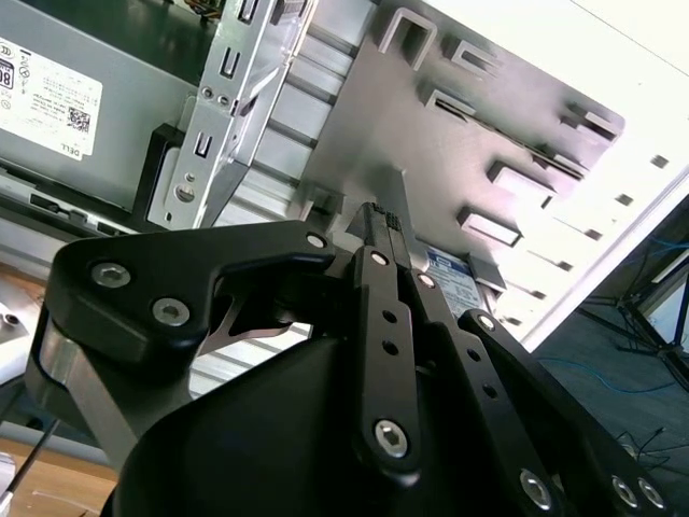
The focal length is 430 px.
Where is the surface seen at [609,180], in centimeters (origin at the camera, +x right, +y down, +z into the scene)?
(23.3, -6.6, 36.9)

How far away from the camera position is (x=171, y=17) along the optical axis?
0.303 meters

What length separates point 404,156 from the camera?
359 mm

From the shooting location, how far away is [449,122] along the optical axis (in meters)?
0.343

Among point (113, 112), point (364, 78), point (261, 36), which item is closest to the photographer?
point (261, 36)

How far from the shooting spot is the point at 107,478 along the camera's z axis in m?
0.781

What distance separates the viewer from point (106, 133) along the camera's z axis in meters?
0.202

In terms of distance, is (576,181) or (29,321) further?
(29,321)

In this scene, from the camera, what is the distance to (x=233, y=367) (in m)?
0.509

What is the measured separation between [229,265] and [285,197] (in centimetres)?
30.5

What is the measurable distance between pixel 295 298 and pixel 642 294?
4.901ft

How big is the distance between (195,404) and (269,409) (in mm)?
11

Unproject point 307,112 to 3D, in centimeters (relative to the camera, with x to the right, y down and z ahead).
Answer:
(-3.0, -11.7, 34.8)

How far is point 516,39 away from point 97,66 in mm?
279

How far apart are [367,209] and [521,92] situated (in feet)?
0.774

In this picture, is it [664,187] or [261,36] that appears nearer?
[261,36]

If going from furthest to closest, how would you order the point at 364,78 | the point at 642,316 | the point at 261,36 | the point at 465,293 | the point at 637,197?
the point at 642,316 > the point at 637,197 > the point at 465,293 > the point at 364,78 > the point at 261,36

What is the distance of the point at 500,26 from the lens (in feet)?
1.010

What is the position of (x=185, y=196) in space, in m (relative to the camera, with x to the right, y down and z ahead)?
(-0.076, -0.029, 0.205)

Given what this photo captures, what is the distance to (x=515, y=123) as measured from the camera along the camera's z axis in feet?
1.116

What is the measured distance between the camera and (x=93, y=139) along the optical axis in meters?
0.204

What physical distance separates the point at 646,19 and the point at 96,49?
35.6 centimetres

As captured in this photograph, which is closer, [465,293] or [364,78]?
[364,78]
